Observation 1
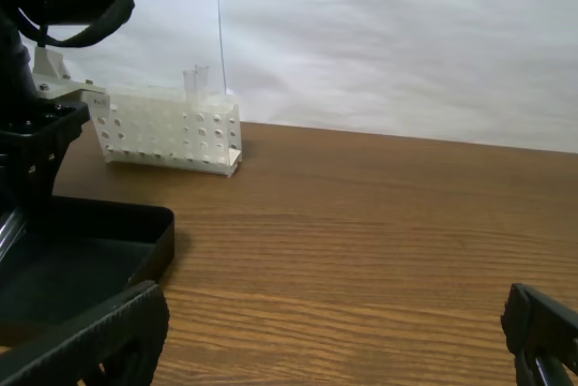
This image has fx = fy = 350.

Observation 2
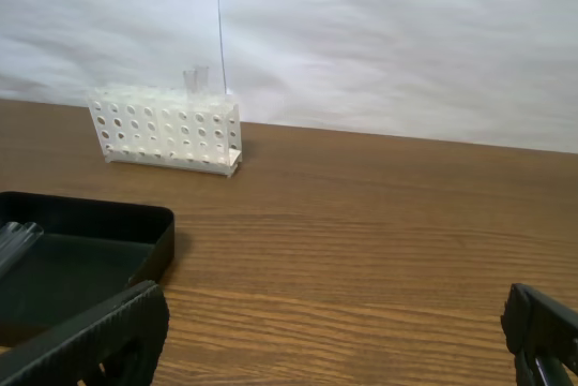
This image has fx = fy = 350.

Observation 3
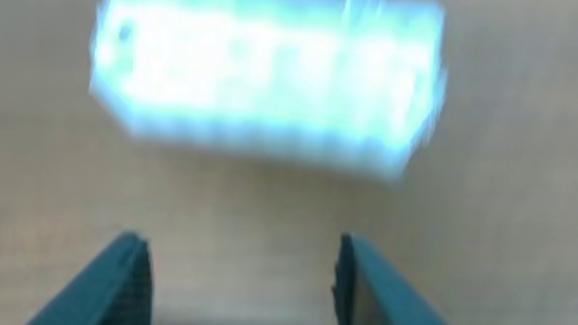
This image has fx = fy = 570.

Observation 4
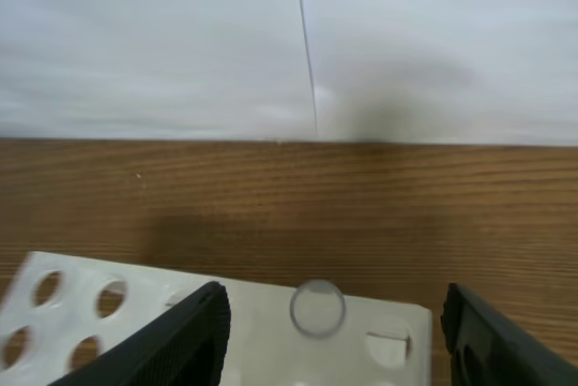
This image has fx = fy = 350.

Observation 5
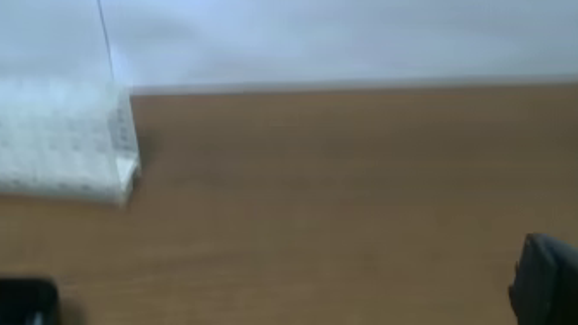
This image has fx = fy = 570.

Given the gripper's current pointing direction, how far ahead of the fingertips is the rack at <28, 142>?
Approximately 32.8 cm.
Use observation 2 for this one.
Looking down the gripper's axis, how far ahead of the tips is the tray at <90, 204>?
Approximately 20.9 cm.
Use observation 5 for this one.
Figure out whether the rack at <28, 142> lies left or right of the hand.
Left.
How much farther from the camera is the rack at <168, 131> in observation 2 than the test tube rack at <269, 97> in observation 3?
14.2 cm.
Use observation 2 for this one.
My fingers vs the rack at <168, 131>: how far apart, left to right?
21.6 cm to the left.
